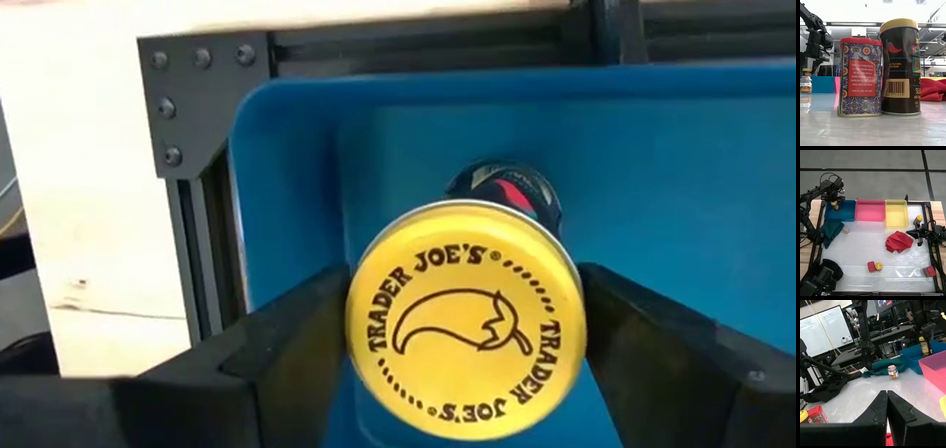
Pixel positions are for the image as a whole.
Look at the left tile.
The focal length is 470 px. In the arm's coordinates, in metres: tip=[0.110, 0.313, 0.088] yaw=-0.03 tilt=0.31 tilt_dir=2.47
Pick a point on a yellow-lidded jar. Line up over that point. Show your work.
Yellow-lidded jar: pixel (464, 320)
Spot straight below the gripper: (467, 287)
Offset right in the picture ~ 0.002 m
Offset up in the picture ~ 0.001 m
Picture right, in the arm's axes = (cos(yaw), sin(yaw)) = (cos(-0.03), sin(-0.03)) = (1.000, -0.030)
Picture up, in the arm's axes = (-sin(yaw), cos(yaw)) = (0.030, 1.000)
Move = offset right * picture right + offset up * picture up = 0.002 * (1.000, -0.030) + 0.001 * (0.030, 1.000) = (0.002, 0.001) m
New position = tip + move = (0.110, 0.313) + (0.002, 0.001) = (0.112, 0.314) m
Length of the move = sqrt(0.002**2 + 0.001**2) = 0.002 m
Already lined up (within 0.02 m)? 0.002 < 0.02, so yes
